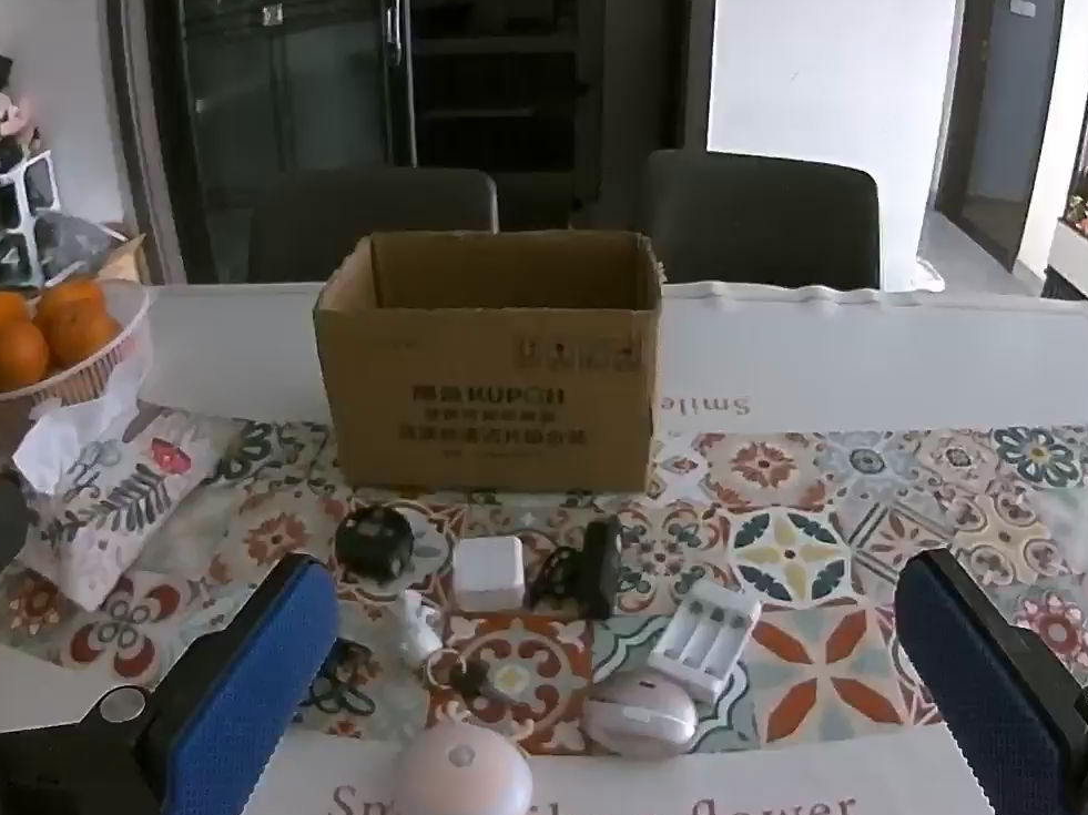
Suppose a fan blew on the floral tissue pouch from the side that faces the centre of the picture. Which way would it get pushed, right or left? Return JSON.
Answer: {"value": "left"}
Measuring x from the photo's centre, increasing to the right, is the floral tissue pouch's horizontal error negative or positive? Return JSON.
Answer: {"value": "negative"}
